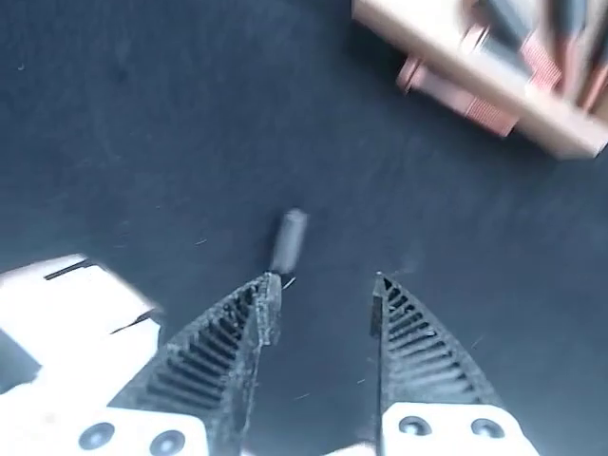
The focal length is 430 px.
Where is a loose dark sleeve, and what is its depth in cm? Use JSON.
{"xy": [288, 237], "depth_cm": 27.6}
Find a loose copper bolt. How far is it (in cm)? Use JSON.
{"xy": [459, 100], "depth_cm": 24.9}
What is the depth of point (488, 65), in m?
0.23
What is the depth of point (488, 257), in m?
0.26
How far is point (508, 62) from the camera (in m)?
0.23
